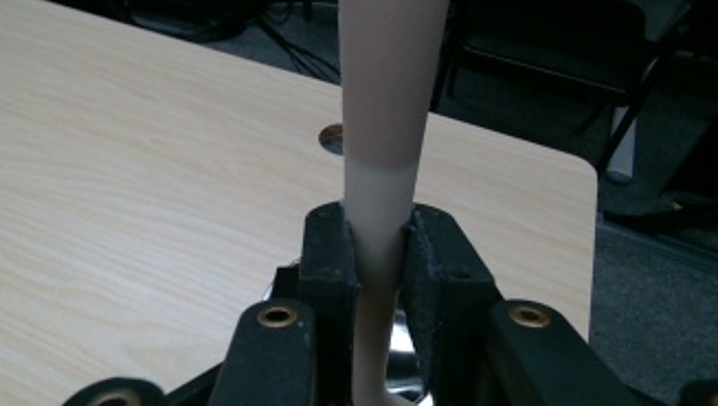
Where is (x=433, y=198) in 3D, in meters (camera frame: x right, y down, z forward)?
(0.069, -0.004, 0.451)

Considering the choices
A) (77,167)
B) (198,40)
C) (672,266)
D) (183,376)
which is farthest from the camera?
(198,40)

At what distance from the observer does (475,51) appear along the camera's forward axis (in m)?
1.102

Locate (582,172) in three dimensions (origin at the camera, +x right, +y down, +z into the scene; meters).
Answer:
(0.226, -0.031, 0.496)

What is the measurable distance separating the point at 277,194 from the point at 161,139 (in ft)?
0.461

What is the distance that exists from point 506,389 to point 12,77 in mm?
632

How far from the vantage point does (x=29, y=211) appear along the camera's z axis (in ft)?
1.295

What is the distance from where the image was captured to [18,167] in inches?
16.78

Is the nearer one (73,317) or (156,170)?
(73,317)

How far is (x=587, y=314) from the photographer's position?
0.382 m

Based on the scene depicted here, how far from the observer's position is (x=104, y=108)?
0.495 m

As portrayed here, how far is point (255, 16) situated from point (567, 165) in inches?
63.64

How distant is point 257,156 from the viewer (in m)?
0.468

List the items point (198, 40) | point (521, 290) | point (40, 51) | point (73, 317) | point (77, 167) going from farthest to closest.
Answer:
point (198, 40) → point (40, 51) → point (77, 167) → point (521, 290) → point (73, 317)

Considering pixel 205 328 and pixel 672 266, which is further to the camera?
pixel 672 266

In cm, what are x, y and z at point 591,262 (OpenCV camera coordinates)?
(19.8, 5.1, 41.7)

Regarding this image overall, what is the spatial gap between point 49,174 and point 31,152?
0.041 metres

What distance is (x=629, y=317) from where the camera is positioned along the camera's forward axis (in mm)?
1109

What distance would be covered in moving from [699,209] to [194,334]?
1291mm

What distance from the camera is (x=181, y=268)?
0.372m

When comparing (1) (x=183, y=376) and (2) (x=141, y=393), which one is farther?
(1) (x=183, y=376)

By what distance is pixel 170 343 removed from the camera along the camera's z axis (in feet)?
1.075

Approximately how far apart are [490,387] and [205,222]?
1.197 ft
